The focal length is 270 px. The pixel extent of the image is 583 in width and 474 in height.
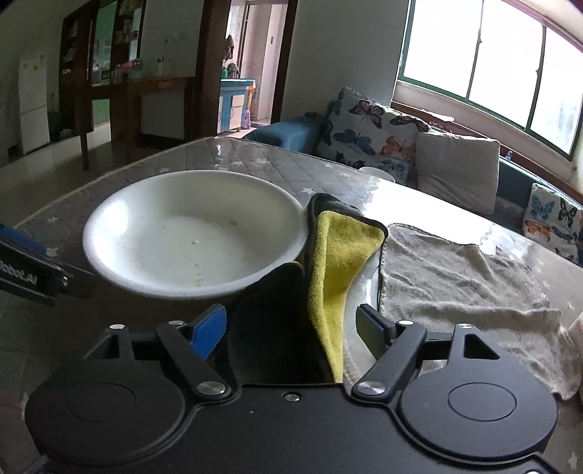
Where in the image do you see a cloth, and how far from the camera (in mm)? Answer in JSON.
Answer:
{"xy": [339, 255], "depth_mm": 234}

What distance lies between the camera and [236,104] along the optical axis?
9.817 feet

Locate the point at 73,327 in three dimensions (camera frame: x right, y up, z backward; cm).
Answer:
(-18.3, -7.2, -16.4)

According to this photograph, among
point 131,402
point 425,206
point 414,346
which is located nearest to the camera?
point 131,402

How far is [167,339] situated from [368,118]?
1.67m

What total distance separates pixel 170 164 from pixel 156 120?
2422mm

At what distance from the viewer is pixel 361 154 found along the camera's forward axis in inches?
60.91

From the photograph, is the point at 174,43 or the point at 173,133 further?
the point at 173,133

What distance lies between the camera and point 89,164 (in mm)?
2033

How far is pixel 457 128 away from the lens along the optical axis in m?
1.57

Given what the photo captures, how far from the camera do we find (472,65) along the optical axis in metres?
1.68

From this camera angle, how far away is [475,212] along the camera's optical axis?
4.658 ft

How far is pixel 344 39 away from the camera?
1480mm

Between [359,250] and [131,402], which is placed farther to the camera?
[359,250]

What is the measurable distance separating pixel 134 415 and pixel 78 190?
454mm

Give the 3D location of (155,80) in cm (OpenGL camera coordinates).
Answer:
(-102.8, 121.5, -159.2)

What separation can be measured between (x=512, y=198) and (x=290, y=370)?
6.457 feet

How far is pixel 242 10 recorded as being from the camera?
8.986ft
